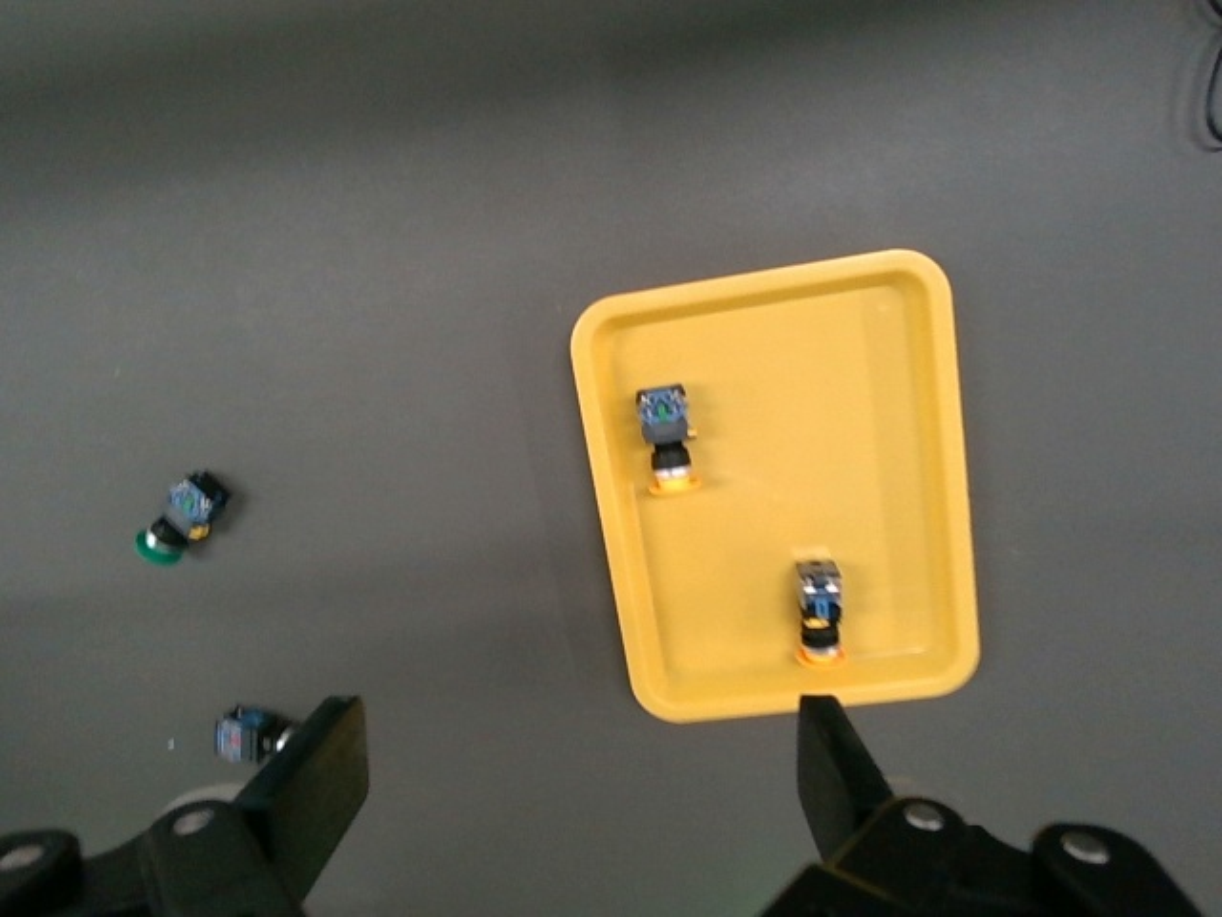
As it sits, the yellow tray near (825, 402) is 1.1 inches tall.
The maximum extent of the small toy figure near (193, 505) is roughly 3.4 inches.
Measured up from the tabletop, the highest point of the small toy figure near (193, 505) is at 1.4 inches.
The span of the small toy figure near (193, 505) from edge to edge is 1.4 inches.
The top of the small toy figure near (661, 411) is 1.4 inches above the tabletop.
